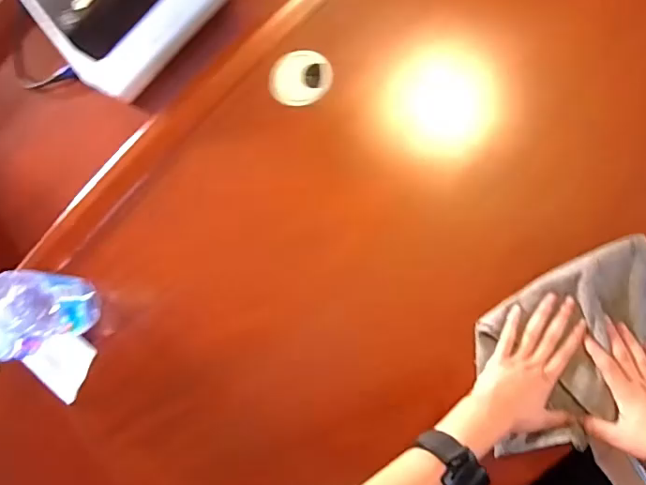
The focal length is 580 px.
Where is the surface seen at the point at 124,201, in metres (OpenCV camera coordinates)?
(-0.239, -0.047, 0.669)

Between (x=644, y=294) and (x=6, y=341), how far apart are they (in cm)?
68.3

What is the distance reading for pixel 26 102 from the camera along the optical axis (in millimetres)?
789

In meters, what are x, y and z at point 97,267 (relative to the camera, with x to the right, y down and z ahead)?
(-0.273, 0.034, 0.668)

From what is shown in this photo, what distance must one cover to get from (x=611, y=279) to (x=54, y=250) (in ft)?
2.12

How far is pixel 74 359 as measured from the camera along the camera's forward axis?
657 millimetres

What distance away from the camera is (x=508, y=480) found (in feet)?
1.72

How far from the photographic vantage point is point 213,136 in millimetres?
648

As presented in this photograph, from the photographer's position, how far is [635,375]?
1.615ft

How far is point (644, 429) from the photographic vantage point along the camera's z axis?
0.46m

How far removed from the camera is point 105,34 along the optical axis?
0.58 metres

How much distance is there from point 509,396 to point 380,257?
0.643 ft

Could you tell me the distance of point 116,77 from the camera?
678mm

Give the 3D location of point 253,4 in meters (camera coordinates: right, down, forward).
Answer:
(-0.093, -0.314, 0.717)

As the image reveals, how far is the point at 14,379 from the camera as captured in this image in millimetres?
679
